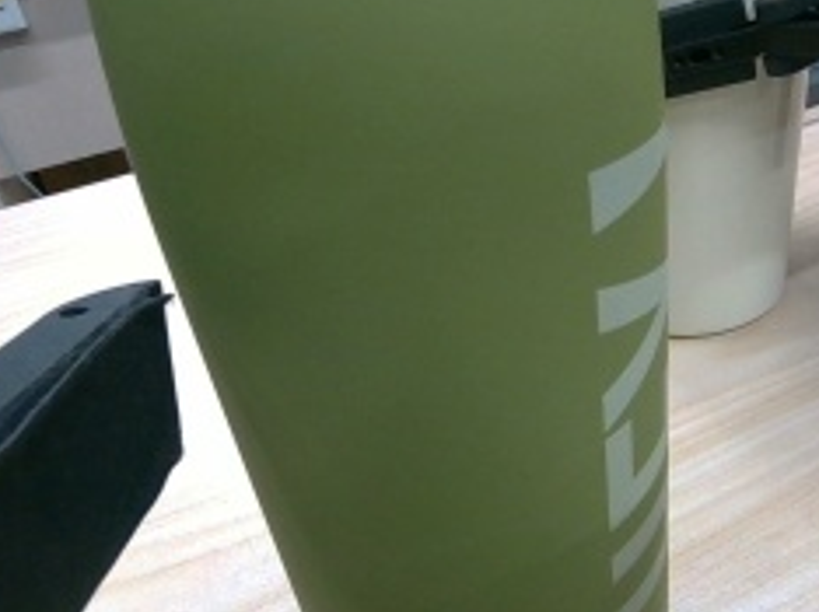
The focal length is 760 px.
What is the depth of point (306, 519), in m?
0.098
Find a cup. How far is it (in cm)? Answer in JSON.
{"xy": [743, 127], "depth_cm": 22.8}
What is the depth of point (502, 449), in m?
0.090
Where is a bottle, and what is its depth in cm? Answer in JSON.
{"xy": [404, 232], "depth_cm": 7.7}
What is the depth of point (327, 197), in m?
0.075
